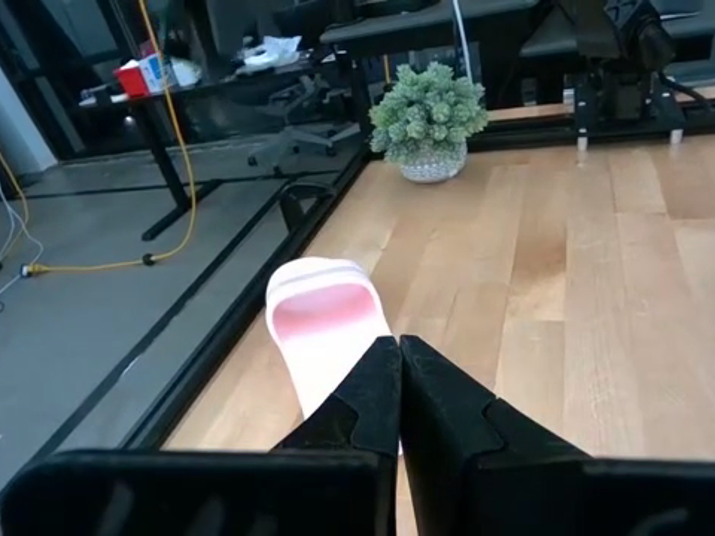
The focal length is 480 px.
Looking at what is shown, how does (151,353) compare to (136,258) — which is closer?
(151,353)

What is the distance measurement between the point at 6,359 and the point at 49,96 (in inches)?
138.31

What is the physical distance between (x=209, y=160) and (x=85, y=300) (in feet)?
5.922

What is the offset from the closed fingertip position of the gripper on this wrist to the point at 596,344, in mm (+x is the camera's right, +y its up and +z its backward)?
(173, -38, -257)

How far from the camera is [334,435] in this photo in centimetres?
6.1

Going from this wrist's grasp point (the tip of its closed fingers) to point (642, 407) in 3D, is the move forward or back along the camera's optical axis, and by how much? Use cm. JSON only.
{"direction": "forward", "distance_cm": 20.5}

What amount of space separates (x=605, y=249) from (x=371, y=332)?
23.9 cm

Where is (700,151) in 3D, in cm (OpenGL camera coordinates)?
(40.5, 13.8, -56.8)

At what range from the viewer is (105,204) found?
11.972 feet

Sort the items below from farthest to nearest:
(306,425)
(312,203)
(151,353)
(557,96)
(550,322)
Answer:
1. (151,353)
2. (557,96)
3. (312,203)
4. (550,322)
5. (306,425)

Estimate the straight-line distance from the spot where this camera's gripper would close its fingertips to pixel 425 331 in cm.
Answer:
31.9

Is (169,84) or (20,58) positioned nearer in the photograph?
(169,84)

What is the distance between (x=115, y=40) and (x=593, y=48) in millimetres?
4702

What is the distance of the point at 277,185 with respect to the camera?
318.4 centimetres

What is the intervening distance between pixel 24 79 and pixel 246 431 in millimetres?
5591

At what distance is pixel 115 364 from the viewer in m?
1.973

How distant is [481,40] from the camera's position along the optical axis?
935 millimetres

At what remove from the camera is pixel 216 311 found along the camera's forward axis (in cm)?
212.1

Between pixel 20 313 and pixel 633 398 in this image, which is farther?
pixel 20 313

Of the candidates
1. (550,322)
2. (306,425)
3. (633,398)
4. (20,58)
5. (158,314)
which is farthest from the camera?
(20,58)

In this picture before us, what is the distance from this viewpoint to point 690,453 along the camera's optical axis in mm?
283

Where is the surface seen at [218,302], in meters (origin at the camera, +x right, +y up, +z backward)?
(-0.630, -0.159, -2.178)

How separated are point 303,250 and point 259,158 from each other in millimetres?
3214

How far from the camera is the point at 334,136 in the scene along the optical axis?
3.363 meters

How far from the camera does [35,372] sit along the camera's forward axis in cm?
205.9

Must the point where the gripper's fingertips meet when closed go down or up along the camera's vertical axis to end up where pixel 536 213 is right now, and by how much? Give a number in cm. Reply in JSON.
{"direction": "up", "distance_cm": 8.1}

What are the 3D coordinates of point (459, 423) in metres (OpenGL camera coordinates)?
(0.014, -0.021, -0.066)
